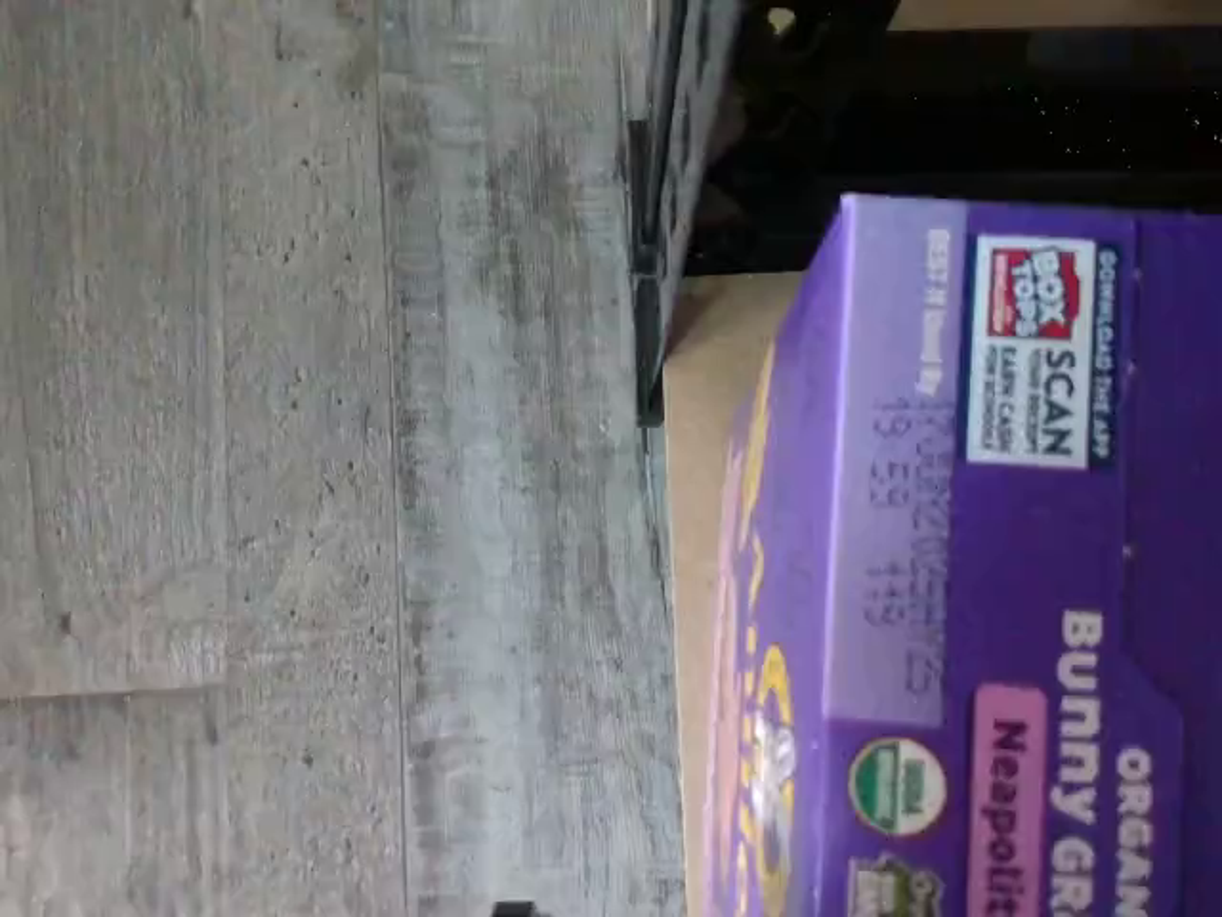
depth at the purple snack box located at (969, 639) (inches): 4.8
